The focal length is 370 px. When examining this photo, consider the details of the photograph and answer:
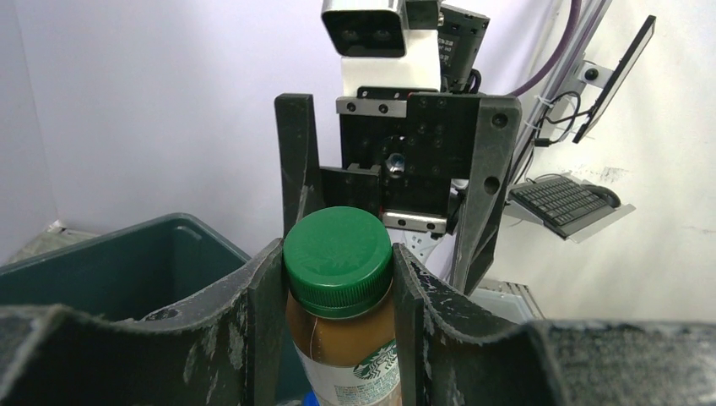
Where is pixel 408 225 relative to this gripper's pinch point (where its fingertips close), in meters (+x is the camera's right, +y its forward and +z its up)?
(0.041, 0.103, 0.004)

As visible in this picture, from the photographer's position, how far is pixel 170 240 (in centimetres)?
46.0

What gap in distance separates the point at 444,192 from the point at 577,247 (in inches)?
45.19

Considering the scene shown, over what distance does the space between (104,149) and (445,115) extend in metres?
0.845

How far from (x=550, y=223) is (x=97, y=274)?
29.13 inches

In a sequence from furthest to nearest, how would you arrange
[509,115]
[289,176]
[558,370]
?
1. [289,176]
2. [509,115]
3. [558,370]

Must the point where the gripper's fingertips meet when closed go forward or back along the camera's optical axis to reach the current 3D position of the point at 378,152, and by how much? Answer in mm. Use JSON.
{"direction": "forward", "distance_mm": 92}

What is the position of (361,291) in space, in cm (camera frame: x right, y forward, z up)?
(0.2, 12.2, -2.9)

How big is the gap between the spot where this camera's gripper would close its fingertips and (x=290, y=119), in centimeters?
10.0

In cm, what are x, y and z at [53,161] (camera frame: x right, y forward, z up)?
(-67.6, 80.2, 9.7)

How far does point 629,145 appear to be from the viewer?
1.014 m

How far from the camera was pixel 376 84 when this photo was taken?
0.731 feet

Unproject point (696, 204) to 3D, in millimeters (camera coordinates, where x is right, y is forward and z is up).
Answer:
(1047, 1112, 4)

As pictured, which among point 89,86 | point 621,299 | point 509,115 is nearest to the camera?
point 509,115

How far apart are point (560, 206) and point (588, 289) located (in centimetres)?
66.7

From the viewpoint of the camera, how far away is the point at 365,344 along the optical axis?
0.134 m

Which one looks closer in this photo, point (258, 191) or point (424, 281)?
point (424, 281)

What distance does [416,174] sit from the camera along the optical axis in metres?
0.228

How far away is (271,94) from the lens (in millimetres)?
747

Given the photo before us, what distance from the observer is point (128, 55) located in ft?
2.289

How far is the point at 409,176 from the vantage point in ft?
0.791

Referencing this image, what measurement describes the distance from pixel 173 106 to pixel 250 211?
0.935 feet

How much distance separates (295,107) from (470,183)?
0.354 ft

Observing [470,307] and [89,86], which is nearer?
[470,307]

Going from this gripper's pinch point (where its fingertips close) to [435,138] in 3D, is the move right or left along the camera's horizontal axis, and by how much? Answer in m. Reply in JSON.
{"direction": "right", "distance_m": 0.052}

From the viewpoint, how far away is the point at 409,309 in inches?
3.86

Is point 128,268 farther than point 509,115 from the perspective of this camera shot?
Yes
